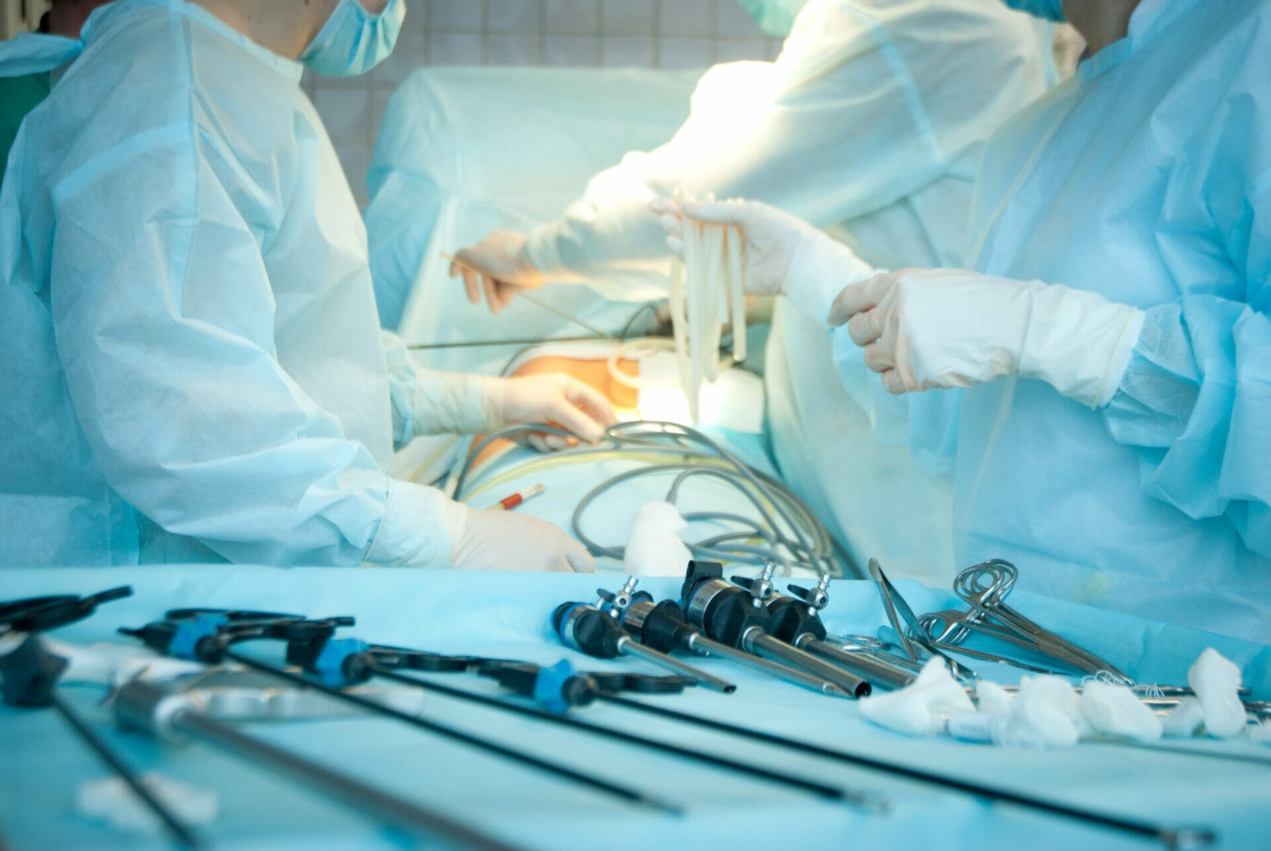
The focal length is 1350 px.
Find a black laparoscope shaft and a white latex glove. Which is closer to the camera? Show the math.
Black laparoscope shaft: at (627, 737), depth ≈ 64.0 cm
White latex glove: at (988, 333), depth ≈ 100.6 cm
Depths: 64.0 < 100.6
Answer: black laparoscope shaft
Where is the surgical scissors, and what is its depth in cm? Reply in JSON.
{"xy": [1007, 623], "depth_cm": 90.1}
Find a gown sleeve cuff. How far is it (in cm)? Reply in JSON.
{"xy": [416, 529], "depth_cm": 106.5}
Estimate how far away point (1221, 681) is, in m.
0.727
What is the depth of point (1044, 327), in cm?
98.3
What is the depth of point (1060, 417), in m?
1.065
